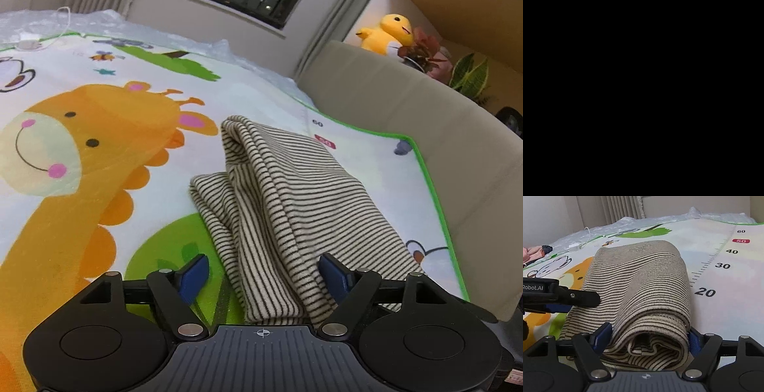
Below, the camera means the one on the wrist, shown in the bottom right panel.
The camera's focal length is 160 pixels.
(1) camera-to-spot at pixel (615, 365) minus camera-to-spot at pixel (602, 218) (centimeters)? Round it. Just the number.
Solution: -207
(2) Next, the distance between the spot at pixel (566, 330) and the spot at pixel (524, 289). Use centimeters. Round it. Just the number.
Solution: 6
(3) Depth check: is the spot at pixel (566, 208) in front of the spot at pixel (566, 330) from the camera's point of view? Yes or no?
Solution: No.
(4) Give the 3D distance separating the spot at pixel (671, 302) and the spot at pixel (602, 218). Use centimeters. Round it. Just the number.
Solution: 248
